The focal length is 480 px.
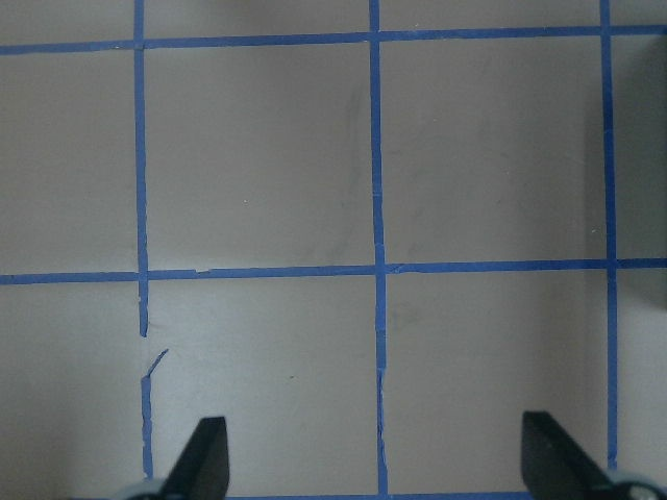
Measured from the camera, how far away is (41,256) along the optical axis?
50.2 centimetres

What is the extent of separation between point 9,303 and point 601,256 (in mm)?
620

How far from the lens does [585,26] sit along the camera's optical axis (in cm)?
49.3

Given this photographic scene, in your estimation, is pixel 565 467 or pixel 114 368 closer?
pixel 565 467

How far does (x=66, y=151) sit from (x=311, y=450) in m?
0.403

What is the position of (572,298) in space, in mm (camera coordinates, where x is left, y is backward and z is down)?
(-241, -499, 54)

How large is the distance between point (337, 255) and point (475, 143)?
184 millimetres

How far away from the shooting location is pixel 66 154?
50.0 centimetres

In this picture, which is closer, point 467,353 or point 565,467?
point 565,467

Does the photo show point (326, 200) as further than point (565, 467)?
Yes

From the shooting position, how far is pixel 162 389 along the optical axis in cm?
50.5

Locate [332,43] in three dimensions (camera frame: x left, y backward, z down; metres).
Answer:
(0.007, -0.496, -0.210)

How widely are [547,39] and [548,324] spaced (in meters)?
0.295

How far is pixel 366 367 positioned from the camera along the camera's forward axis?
1.648 feet

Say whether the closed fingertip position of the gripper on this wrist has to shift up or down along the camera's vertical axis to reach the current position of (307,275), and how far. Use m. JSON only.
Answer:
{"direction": "up", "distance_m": 0.030}

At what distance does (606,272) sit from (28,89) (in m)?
0.629

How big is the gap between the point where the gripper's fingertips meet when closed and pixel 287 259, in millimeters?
351

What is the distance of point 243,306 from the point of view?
502mm

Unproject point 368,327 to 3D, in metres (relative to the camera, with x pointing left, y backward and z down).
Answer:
(-0.030, -0.502, 0.084)

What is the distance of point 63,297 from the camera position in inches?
19.81

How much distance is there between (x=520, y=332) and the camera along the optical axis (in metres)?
0.500

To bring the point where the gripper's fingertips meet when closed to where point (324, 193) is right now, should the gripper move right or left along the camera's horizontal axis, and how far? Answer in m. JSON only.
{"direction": "left", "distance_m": 0.027}

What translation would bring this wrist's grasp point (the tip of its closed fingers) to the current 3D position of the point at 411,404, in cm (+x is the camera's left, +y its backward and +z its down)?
(-6.4, -34.3, 10.5)

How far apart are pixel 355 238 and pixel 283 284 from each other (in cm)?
8.9

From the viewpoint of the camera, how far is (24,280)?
503 mm
